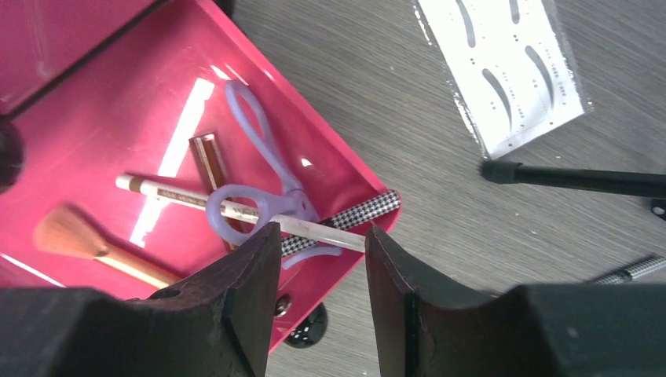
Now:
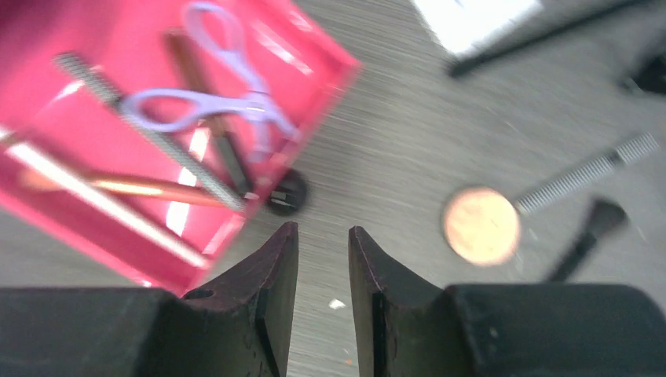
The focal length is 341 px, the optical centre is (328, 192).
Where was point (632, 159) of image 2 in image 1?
[641, 275]
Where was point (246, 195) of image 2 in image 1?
hidden
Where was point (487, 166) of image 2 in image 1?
[502, 270]
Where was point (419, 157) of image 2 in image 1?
[436, 255]
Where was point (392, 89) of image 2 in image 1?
[419, 181]
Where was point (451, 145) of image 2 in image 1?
[470, 246]
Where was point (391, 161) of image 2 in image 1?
hidden
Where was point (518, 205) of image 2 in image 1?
hidden
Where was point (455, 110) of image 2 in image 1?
[479, 210]
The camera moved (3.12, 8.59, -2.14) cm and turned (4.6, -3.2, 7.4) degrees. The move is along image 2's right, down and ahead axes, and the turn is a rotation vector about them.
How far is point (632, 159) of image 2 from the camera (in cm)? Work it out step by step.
Match in image 1: (641, 275)
Lens distortion: small
Without the rotation = (641, 275) rotated by (-4.6, 3.2, -7.4) degrees = (695, 264)
Disparity in y = 264 − 159 = 105 px
Pixels from centre = 264 − 192 = 72 px
Depth = (focal length × move down − pixels from centre × move ahead) / disparity = (341 × 8.59 − 72 × (-2.14)) / 105 = (2929.19 − (-154.08)) / 105 = 3083.27 / 105 = 29.4 cm
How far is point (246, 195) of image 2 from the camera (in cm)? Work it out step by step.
Match in image 1: hidden, so can't triangulate
Estimated depth ≈ 20.8 cm
